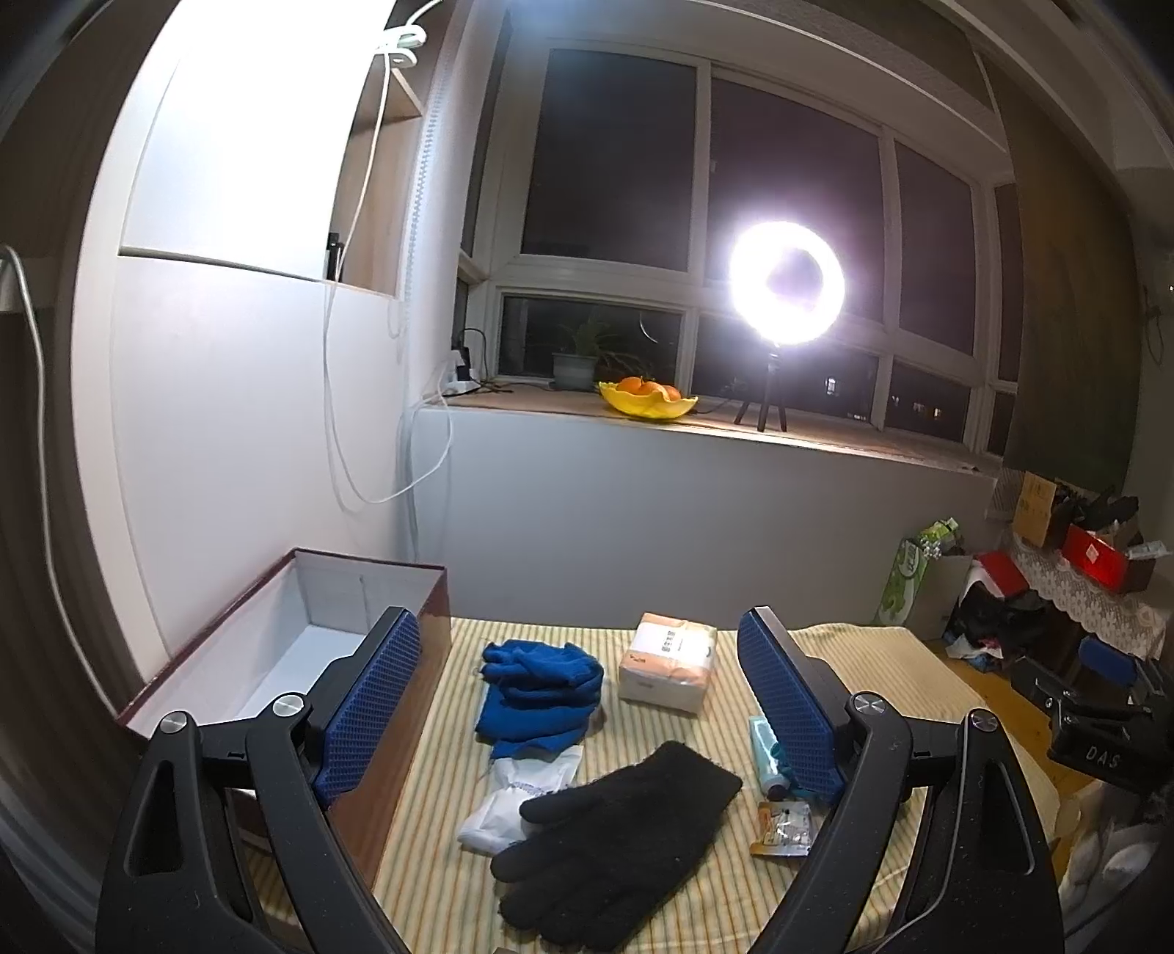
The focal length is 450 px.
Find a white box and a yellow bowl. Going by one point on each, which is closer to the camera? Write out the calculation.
White box: at (666, 667), depth ≈ 40.0 cm
Yellow bowl: at (642, 405), depth ≈ 85.0 cm
Compare the depths: 40.0 < 85.0
Closer: white box
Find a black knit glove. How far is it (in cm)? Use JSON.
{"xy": [617, 842], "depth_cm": 23.7}
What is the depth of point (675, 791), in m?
0.281
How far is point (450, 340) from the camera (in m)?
1.049
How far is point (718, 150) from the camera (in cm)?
128.5
